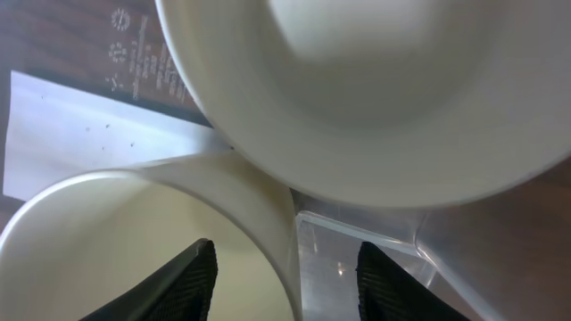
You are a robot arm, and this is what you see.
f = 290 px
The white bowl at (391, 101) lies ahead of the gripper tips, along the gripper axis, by 0.046 m.
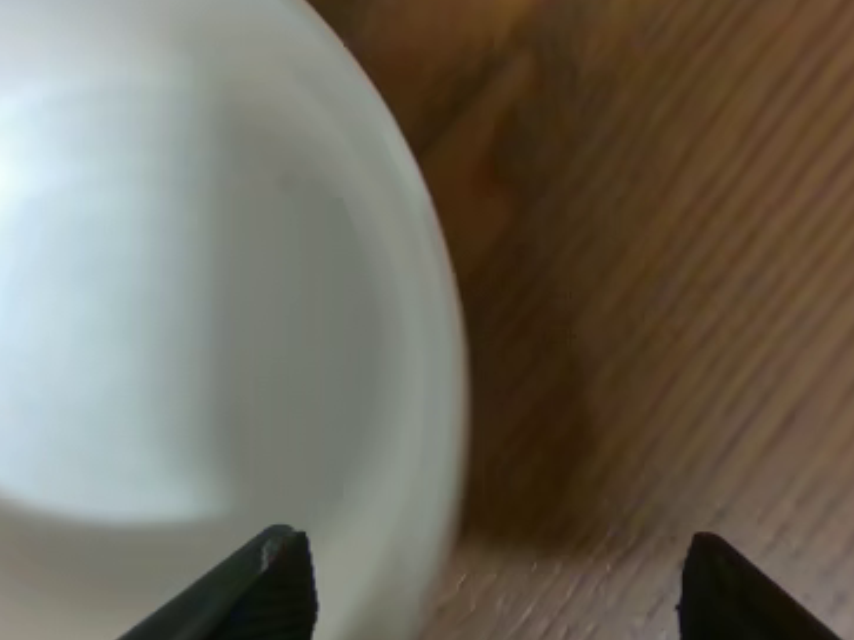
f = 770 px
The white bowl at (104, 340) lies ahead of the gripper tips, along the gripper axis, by 0.044 m.
